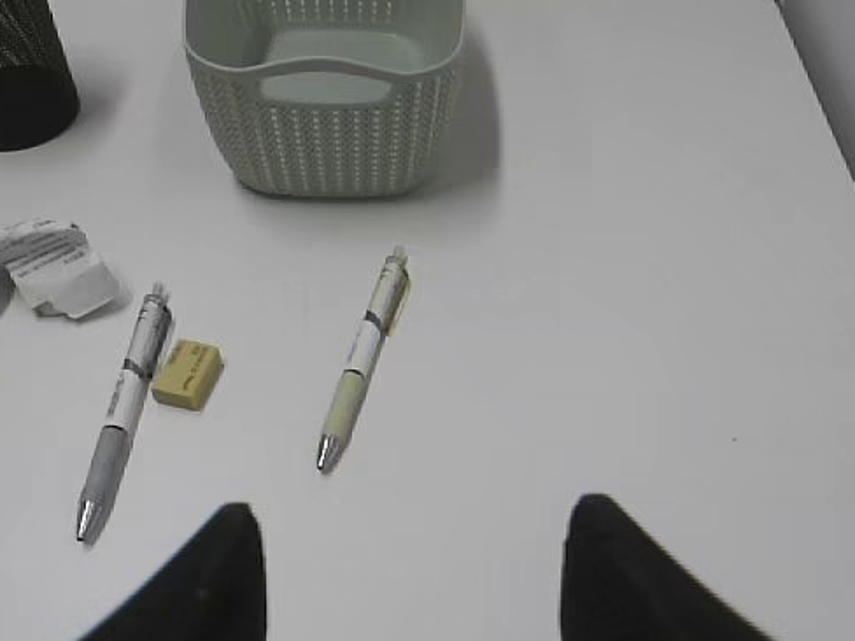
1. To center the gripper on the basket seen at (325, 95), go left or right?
left
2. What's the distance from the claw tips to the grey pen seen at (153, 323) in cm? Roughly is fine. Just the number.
34
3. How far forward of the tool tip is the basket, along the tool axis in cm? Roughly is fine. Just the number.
39
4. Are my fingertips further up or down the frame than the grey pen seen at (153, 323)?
down
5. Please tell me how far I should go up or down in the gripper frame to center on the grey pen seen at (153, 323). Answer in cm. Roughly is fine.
down: 7
